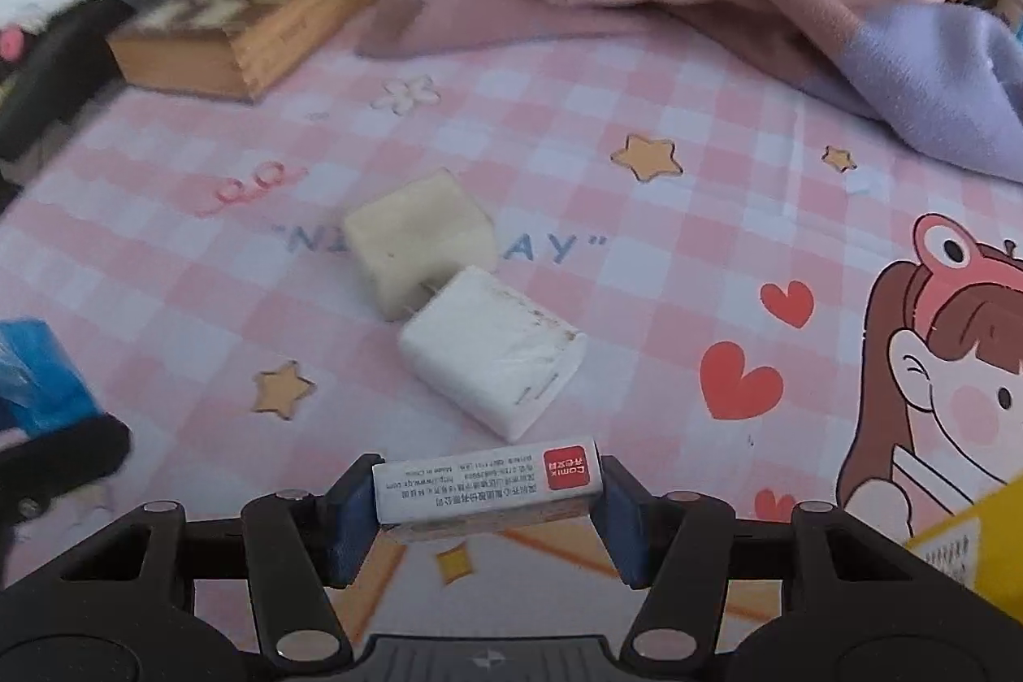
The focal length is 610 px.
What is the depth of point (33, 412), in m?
0.127
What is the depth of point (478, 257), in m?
0.234
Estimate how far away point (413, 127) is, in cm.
31.2
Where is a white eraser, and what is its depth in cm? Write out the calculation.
Location: (487, 489)
Opposite edges: (483, 450), (493, 531)
Apparent size = √((493 - 483)² + (531 - 450)²) = 82 px
Actual size ≈ 1.8 cm
Distance = focal length × actual size / apparent size = 610 × 1.8 / 82 = 13.4 cm
